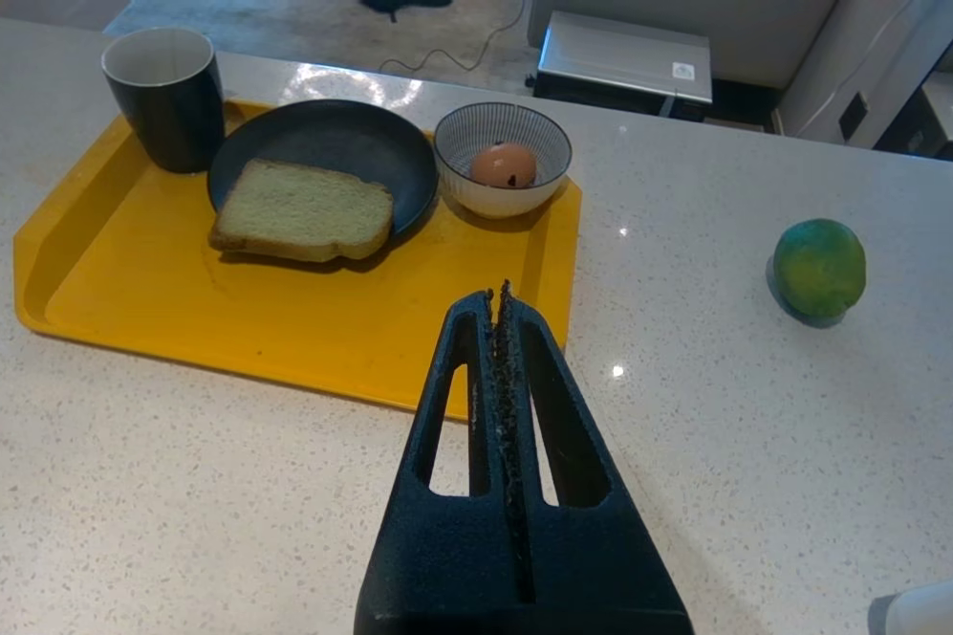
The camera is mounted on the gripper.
Operator: Which item is narrower across in real life, the lime or the striped bowl at column 483, row 125?
A) the lime
B) the striped bowl
Robot: A)
Operator: Does the pale green bread span more than 23 centimeters in width?
A) Yes
B) No
Robot: B)
Operator: Moving the pale green bread horizontally to reach the striped bowl at column 483, row 125: right or left?
A) right
B) left
Robot: A)
Operator: Vertically in the image, from the striped bowl at column 483, row 125 to the lime: up or down?
A) up
B) down
Robot: B)
Operator: To place the egg at the lime, which direction across the image would it travel, left or right?
A) right
B) left
Robot: A)
